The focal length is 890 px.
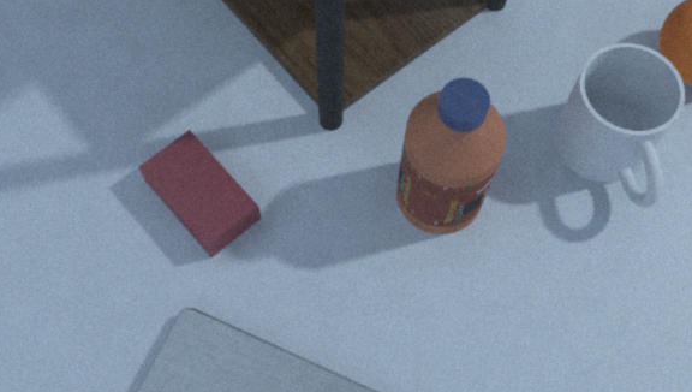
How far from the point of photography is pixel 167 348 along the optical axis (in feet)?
1.95

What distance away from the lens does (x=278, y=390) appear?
58.5 cm

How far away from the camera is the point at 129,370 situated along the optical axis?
23.65 inches

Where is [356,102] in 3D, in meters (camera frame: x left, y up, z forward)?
(-0.008, 0.071, 0.681)

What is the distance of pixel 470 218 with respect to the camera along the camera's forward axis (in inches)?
24.68

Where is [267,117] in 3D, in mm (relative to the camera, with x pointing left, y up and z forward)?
(60, 60, 675)

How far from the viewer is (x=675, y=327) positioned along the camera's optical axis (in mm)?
615

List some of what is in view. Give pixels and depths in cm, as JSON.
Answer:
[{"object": "bottle", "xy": [449, 156], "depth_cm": 54.1}, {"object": "mug", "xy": [626, 102], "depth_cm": 67.2}, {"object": "block", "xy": [201, 192], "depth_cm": 62.4}]

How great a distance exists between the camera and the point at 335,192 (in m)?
0.65

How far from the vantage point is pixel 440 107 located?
20.56 inches

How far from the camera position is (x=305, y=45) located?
686 millimetres
